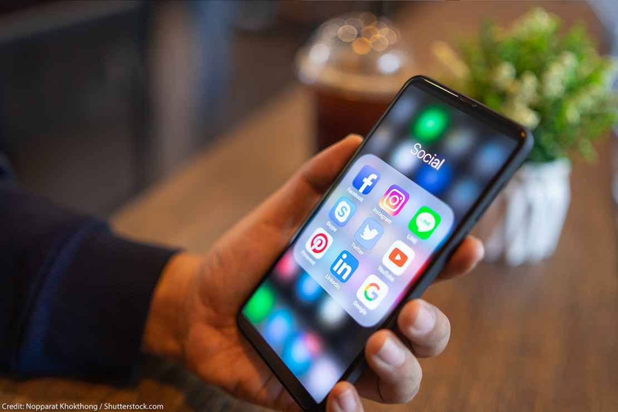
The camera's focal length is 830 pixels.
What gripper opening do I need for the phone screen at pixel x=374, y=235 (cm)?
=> 5.9 cm
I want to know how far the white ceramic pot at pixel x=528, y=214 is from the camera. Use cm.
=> 57.2 cm
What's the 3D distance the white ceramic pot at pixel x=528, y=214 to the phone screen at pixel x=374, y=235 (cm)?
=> 20.0 cm
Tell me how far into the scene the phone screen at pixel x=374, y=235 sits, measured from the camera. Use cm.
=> 41.1 cm
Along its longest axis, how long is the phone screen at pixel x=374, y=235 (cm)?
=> 15.3 cm
